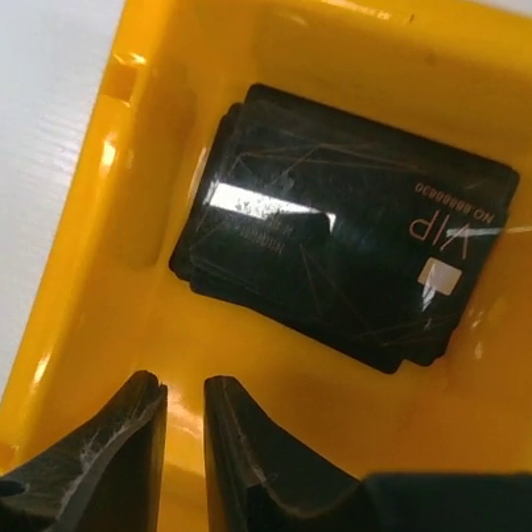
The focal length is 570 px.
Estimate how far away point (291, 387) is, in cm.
19.5
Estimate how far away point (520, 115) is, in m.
0.127
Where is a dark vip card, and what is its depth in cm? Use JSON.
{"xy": [350, 214], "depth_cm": 17.8}
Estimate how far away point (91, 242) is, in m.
0.123
